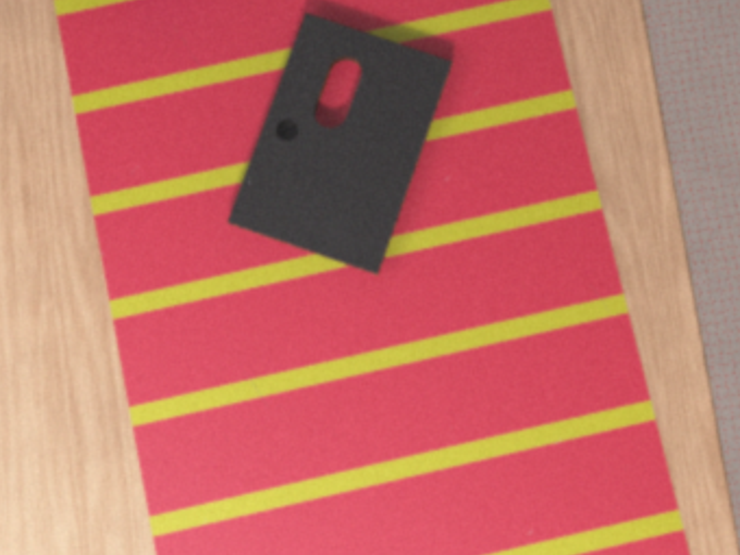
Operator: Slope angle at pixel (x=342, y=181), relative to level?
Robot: 0°.
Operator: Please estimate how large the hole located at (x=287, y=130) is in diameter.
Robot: 1.1 cm.
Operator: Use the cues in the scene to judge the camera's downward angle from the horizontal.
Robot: 85°.
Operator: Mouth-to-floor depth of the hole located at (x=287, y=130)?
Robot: 0.6 cm.
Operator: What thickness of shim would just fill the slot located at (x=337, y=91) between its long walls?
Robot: 1.6 cm.
